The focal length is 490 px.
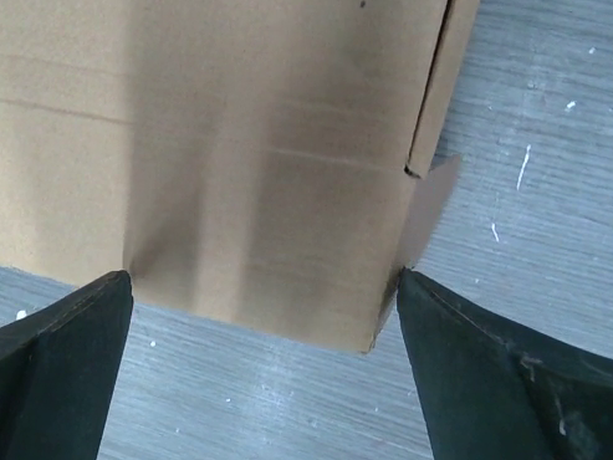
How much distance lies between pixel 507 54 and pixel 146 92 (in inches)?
4.65

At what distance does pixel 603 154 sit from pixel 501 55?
50 millimetres

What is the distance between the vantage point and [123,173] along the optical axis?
0.131 metres

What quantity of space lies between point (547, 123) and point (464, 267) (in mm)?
62

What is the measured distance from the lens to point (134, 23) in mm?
113

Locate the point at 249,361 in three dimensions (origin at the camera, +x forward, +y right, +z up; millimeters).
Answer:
(242, -29, -65)

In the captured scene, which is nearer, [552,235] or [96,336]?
[96,336]

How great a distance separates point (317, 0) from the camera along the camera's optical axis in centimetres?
10.5

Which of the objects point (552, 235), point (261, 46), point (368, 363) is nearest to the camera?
point (261, 46)

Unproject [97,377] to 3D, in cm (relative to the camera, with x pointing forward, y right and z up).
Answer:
(11.8, -5.2, -3.7)

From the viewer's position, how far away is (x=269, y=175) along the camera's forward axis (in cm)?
12.4

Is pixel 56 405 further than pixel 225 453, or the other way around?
pixel 225 453

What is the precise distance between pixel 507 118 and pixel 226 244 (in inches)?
4.26

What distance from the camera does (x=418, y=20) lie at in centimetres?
10.3

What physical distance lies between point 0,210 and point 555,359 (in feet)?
0.494

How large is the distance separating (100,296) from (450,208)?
0.131 m

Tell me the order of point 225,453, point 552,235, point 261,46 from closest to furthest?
point 261,46 → point 552,235 → point 225,453

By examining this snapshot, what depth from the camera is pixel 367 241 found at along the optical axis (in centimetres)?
12.7

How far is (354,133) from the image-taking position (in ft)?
0.381

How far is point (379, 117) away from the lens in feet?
0.373

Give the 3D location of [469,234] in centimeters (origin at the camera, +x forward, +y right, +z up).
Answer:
(19.4, 6.3, -0.2)

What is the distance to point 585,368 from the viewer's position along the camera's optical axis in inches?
2.98

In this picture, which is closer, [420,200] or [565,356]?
[565,356]
